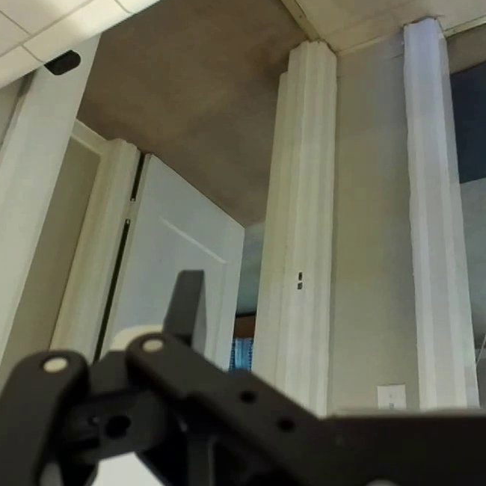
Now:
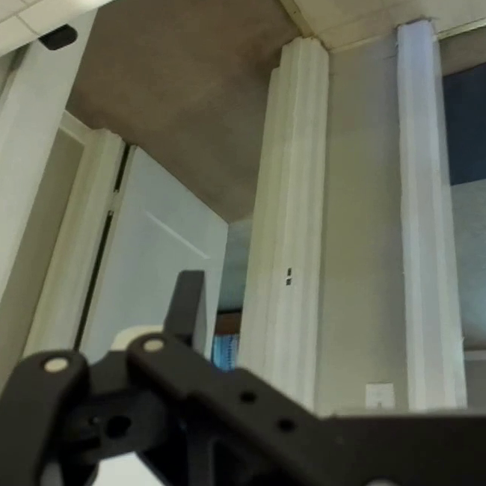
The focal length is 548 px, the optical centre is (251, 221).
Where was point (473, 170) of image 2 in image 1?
[485, 167]
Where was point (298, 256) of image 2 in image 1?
[309, 260]
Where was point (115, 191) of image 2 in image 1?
[131, 199]
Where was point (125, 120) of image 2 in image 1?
[139, 130]
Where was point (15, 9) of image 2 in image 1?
[20, 40]
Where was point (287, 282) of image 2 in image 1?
[298, 285]
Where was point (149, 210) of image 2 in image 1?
[166, 216]
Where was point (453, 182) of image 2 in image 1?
[462, 180]
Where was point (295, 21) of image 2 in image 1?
[301, 25]
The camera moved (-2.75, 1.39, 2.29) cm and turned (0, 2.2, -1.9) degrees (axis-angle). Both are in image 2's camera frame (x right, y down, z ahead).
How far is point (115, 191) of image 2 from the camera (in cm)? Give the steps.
In image 1: (131, 199)
Lens distortion: small
With the camera's turn undone = (131, 199) rotated by (0, -2.2, 1.9) degrees = (110, 194)
Shift in x = 110 - 115 = -5 px, too small to triangulate
Estimated depth ≈ 246.0 cm
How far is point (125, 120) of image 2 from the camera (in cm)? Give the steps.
In image 1: (139, 130)
Lens distortion: small
With the camera's turn undone = (139, 130) rotated by (0, -2.2, 1.9) degrees = (120, 125)
Shift in x = 120 - 125 = -5 px, too small to triangulate
Estimated depth ≈ 239.3 cm
